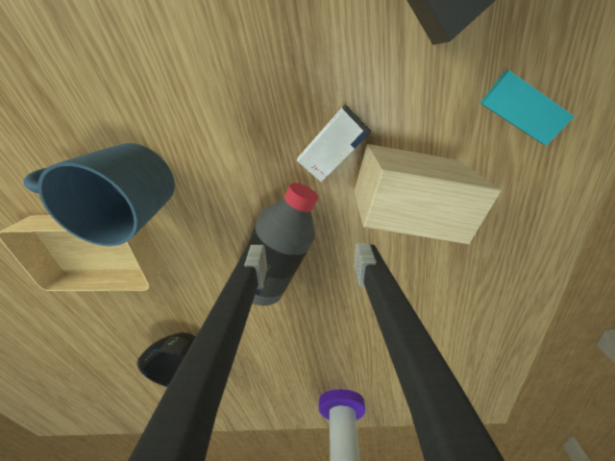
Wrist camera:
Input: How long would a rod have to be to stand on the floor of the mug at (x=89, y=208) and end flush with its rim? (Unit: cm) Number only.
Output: 6.9
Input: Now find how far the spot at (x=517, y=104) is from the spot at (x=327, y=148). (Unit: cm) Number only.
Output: 16.5
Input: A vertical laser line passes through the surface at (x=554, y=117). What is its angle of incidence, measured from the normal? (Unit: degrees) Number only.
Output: 0
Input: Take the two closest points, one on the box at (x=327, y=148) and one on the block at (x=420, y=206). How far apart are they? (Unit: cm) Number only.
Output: 0.8
